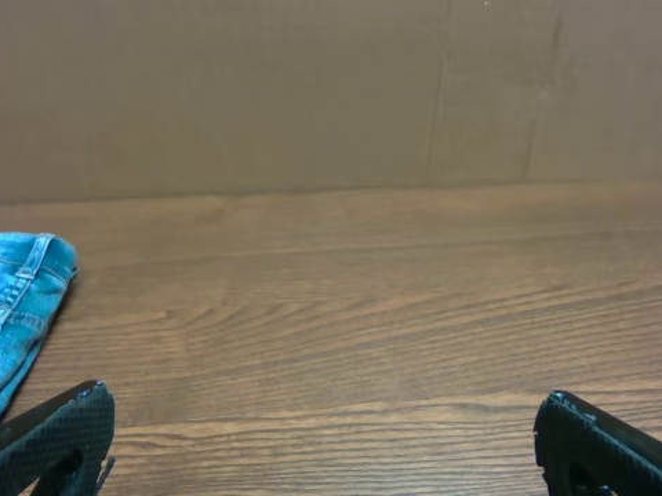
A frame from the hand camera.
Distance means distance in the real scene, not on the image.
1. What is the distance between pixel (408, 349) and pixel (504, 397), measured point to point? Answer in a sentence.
A straight line from pixel (408, 349) to pixel (504, 397) would be 7.6 cm long.
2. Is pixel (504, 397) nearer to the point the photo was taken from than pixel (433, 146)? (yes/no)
yes
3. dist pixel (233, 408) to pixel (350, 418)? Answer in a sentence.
A straight line from pixel (233, 408) to pixel (350, 418) would be 7.9 cm long.
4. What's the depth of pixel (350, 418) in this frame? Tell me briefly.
The distance from the camera to pixel (350, 418) is 29.6 cm.
